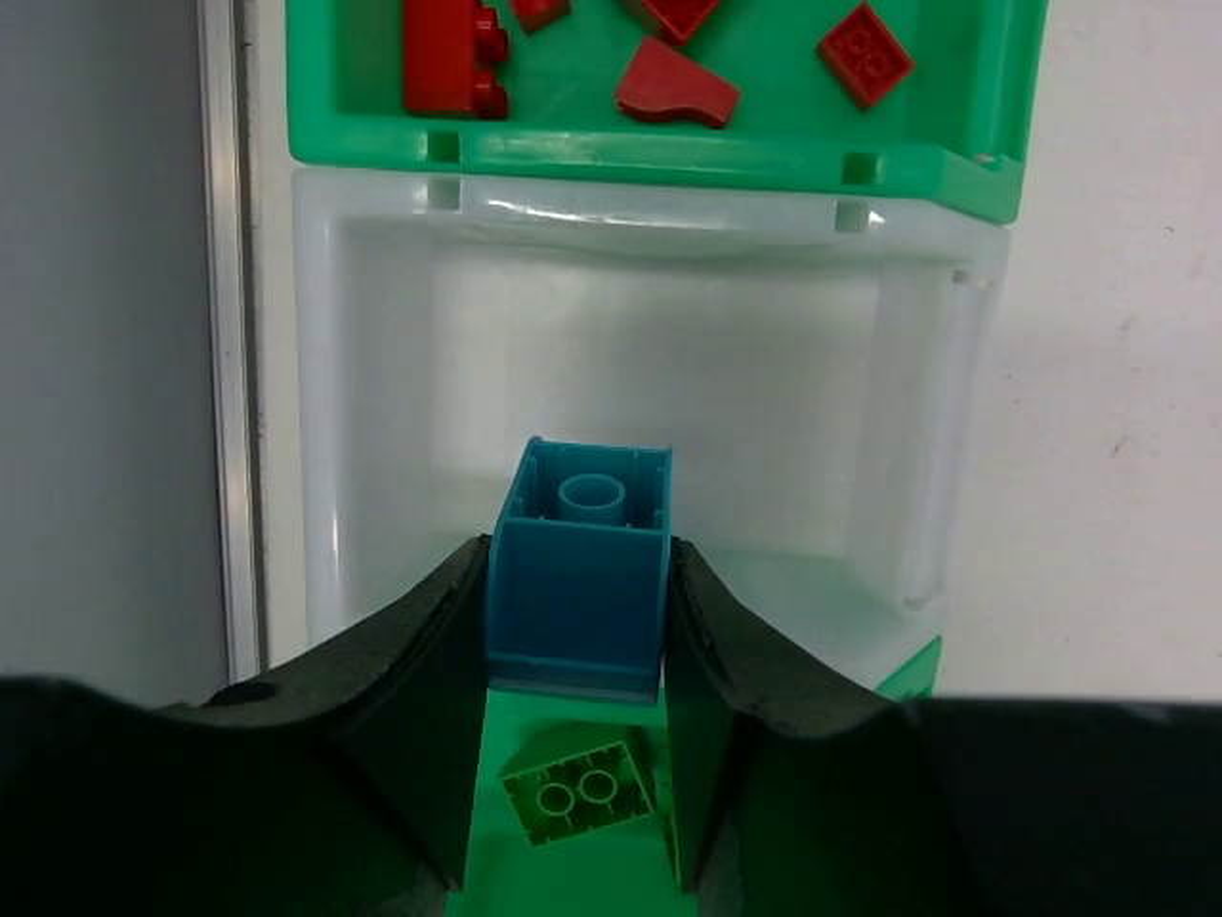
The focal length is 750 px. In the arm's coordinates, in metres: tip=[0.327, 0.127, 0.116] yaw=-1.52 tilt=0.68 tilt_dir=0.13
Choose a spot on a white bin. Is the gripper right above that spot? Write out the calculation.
White bin: at (787, 339)
Going straight down, the gripper lands at: (578, 552)
Gap right in the picture ~ 0.055 m
Gap up in the picture ~ 0.038 m
Picture right, in the arm's axes = (cos(yaw), sin(yaw)) = (cos(-1.52), sin(-1.52)) = (0.051, -0.999)
Picture up, in the arm's axes = (-sin(yaw), cos(yaw)) = (0.999, 0.051)
Move = gap right * picture right + gap up * picture up = 0.055 * (0.051, -0.999) + 0.038 * (0.999, 0.051) = (0.041, -0.053) m
New position = tip + move = (0.327, 0.127) + (0.041, -0.053) = (0.368, 0.074) m
Distance to move = sqrt(0.041**2 + (-0.053)**2) = 0.067 m
Lined up (within 0.02 m)? 0.067 >= 0.02, so no
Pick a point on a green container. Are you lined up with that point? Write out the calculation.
Green container: at (919, 151)
Going straight down, the gripper lands at: (578, 552)
Gap right in the picture ~ 0.068 m
Gap up in the picture ~ 0.081 m
Picture right, in the arm's axes = (cos(yaw), sin(yaw)) = (cos(-1.52), sin(-1.52)) = (0.051, -0.999)
Picture up, in the arm's axes = (-sin(yaw), cos(yaw)) = (0.999, 0.051)
Move = gap right * picture right + gap up * picture up = 0.068 * (0.051, -0.999) + 0.081 * (0.999, 0.051) = (0.084, -0.064) m
New position = tip + move = (0.327, 0.127) + (0.084, -0.064) = (0.411, 0.063) m
Distance to move = sqrt(0.084**2 + (-0.064)**2) = 0.106 m
Lined up (within 0.02 m)? 0.106 >= 0.02, so no
